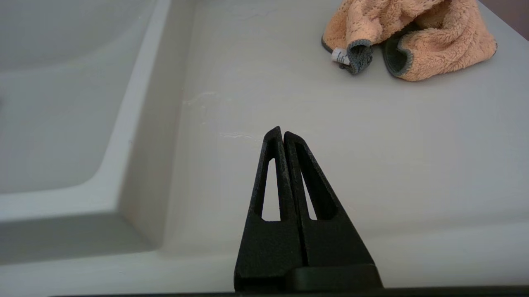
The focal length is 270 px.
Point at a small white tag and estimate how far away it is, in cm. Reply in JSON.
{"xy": [339, 56], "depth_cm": 26.6}
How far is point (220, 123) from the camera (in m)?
0.245
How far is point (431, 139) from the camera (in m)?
0.224
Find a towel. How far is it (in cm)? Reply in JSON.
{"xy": [413, 36], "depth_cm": 24.8}
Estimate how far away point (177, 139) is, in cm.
24.1
